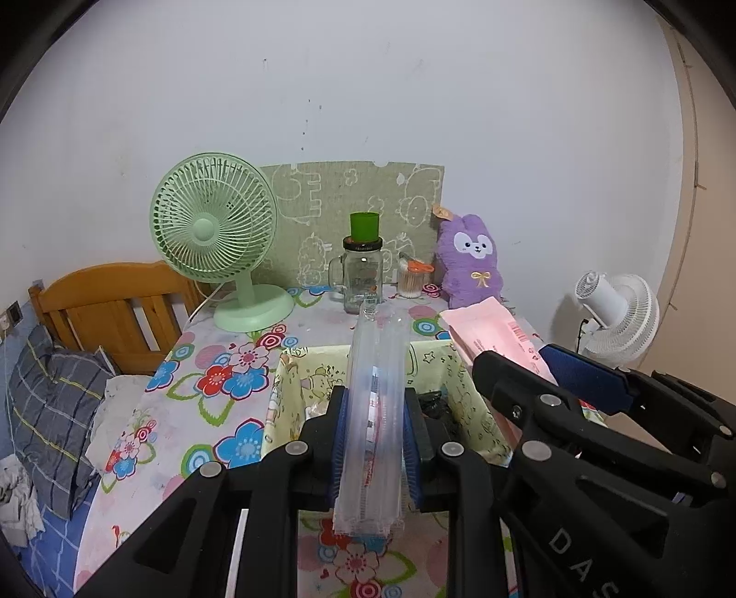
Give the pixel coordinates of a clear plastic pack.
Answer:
[375, 390]

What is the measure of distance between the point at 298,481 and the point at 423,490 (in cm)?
3.4

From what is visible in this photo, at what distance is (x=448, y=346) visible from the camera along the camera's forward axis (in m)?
0.312

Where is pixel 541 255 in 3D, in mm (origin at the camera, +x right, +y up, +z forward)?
(474, 184, 668)

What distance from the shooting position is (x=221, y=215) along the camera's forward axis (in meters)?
0.341

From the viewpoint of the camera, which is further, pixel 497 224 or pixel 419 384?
pixel 497 224

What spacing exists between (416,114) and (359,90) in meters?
0.129

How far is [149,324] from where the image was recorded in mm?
634

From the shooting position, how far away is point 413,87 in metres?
0.436

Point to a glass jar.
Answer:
(360, 276)

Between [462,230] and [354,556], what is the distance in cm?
59.1

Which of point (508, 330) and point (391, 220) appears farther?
point (391, 220)

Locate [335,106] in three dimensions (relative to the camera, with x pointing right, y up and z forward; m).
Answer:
(-0.072, 0.441, 0.452)

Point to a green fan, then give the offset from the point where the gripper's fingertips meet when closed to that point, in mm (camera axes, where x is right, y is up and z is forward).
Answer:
(216,240), offset (-226, 154, 228)

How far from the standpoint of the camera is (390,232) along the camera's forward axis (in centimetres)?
61.5

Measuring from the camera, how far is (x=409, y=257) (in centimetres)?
59.9

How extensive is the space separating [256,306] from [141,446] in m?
0.347

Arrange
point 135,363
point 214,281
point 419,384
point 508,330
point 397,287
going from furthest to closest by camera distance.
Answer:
point 135,363
point 397,287
point 214,281
point 419,384
point 508,330

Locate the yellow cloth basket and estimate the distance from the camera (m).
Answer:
(295, 386), 0.297 m

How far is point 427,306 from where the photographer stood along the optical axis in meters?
0.583

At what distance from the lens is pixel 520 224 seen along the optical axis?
61.9 centimetres
